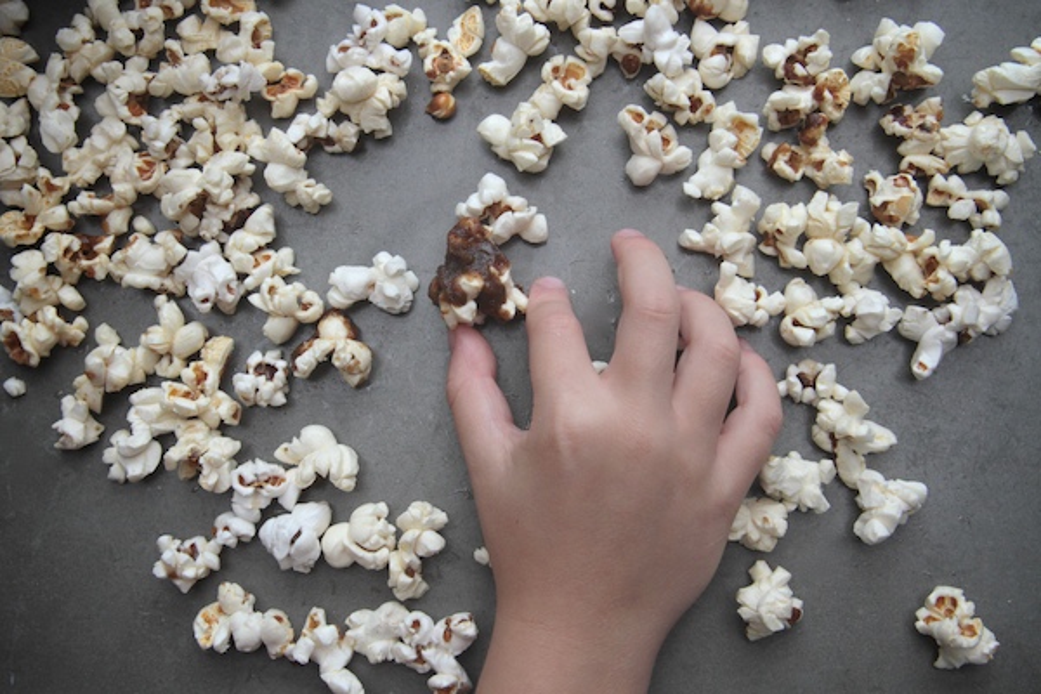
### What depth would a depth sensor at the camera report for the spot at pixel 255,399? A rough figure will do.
Around 427 millimeters

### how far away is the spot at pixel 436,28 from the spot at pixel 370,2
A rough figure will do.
Around 23 millimeters

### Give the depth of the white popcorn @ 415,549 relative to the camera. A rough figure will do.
Around 419 millimeters

